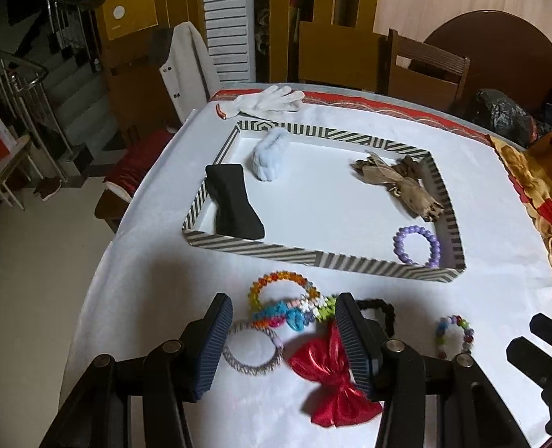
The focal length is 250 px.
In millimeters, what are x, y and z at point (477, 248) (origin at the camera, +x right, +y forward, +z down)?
(301, 277, 33)

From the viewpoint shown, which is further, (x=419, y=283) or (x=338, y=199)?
(x=338, y=199)

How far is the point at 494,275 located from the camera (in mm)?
249

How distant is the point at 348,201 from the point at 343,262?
0.355 ft

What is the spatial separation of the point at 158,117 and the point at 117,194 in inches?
15.25

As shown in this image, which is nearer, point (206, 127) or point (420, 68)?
point (206, 127)

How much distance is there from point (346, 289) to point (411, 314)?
0.269 ft

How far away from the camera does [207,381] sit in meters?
0.071

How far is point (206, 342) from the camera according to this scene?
7.8 cm

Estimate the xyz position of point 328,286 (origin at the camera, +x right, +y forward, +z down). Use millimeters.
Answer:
(55, 252, 66)

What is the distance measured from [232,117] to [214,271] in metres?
0.330

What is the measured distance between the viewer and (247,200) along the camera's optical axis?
295 mm

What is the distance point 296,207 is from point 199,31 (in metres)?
0.987

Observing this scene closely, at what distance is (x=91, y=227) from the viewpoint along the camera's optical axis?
1244 mm

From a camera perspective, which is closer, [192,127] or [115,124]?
[192,127]

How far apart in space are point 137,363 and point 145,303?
20.1 cm

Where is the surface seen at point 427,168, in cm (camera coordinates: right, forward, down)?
(24.8, 34.7, -9.4)

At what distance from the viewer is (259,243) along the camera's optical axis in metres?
0.244

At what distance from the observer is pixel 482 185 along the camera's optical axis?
0.362m

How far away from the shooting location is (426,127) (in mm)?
470

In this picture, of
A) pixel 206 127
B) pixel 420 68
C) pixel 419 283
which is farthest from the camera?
pixel 420 68

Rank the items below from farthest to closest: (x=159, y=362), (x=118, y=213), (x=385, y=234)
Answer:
(x=118, y=213), (x=385, y=234), (x=159, y=362)

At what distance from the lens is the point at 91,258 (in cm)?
111.8
